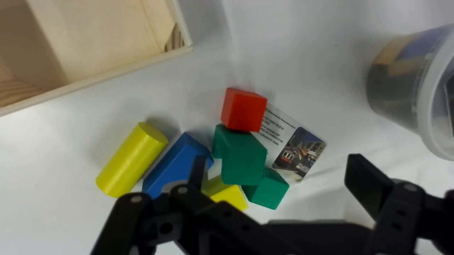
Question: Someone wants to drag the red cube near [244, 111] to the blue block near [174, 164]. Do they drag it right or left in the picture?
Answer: left

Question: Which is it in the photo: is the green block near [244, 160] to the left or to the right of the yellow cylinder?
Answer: right

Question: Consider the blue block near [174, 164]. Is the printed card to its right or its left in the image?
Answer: right

